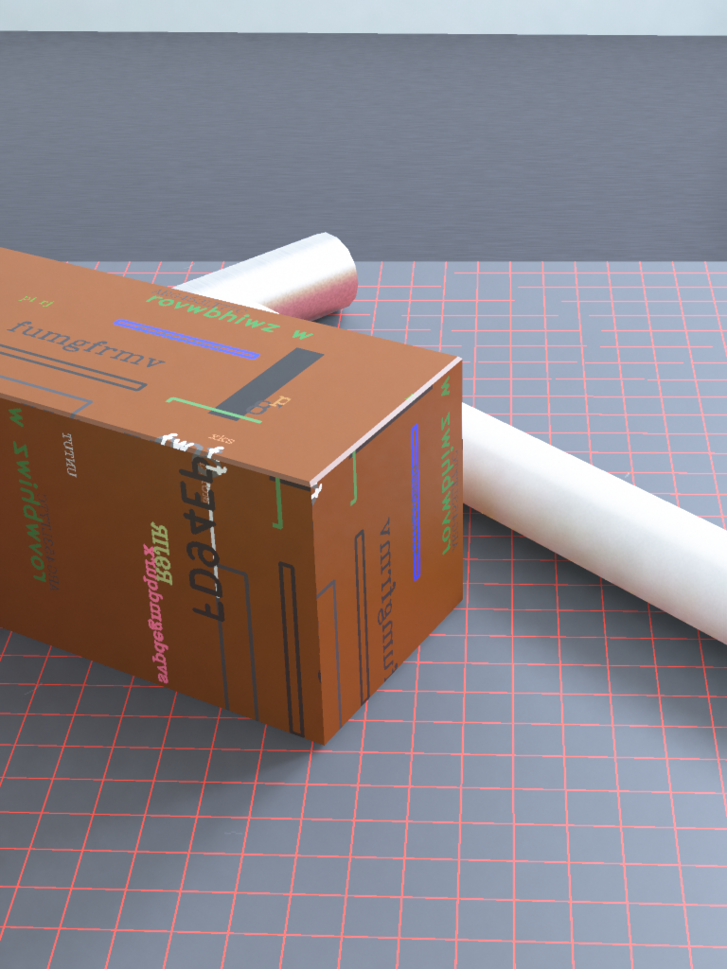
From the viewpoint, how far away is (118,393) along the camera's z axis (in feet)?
1.36

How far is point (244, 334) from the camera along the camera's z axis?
43.8 centimetres

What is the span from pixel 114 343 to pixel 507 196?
90.92 inches

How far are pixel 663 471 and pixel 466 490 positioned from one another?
0.07 metres

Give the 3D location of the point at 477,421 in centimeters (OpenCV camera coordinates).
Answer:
(3.1, -1.7, 49.1)

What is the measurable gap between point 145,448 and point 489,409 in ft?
0.58

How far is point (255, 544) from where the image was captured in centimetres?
39.3

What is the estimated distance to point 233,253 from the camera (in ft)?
8.33

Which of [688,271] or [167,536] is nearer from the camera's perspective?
[167,536]

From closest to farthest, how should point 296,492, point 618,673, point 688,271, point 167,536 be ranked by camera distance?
point 296,492 < point 167,536 < point 618,673 < point 688,271

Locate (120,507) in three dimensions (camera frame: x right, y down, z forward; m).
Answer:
(-0.056, 0.005, 0.411)

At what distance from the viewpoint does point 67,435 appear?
1.341ft

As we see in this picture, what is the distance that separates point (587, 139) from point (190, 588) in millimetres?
2580

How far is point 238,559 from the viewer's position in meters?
0.40

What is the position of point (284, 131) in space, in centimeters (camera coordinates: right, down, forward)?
(-13.2, -58.9, 296.8)

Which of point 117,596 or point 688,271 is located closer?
point 117,596

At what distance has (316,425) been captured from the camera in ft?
1.30

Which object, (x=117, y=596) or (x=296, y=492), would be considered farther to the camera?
(x=117, y=596)

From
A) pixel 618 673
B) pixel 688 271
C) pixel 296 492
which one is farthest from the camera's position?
pixel 688 271

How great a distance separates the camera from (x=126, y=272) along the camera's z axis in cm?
64.7

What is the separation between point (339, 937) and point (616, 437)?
0.712ft

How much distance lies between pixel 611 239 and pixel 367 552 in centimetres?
219.3

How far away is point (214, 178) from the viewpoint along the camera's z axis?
2.79 meters
